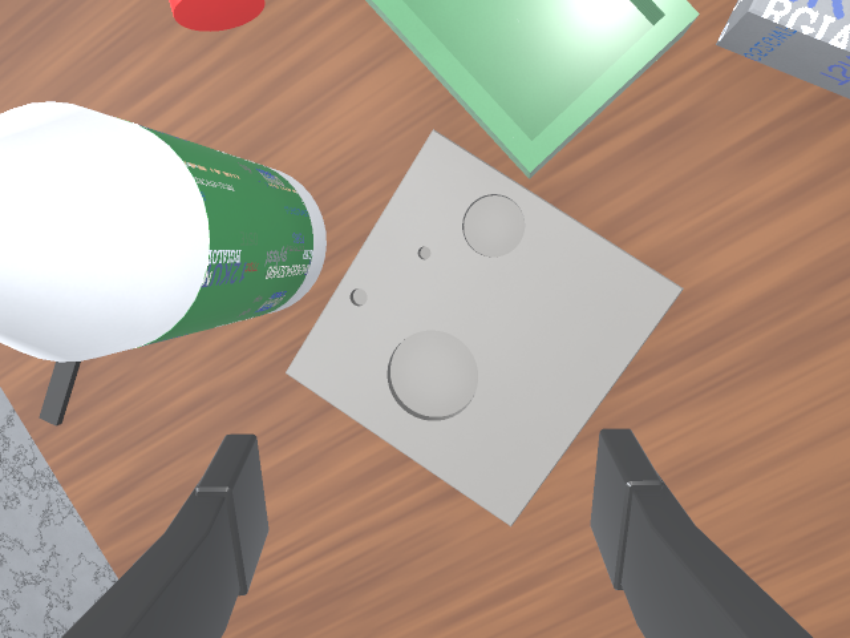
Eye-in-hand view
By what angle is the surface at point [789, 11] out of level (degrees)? 0
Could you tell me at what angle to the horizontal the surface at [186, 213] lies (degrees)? 90
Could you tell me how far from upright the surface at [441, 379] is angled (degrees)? 90
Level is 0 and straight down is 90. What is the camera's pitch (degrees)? 79
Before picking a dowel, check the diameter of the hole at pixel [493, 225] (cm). 2
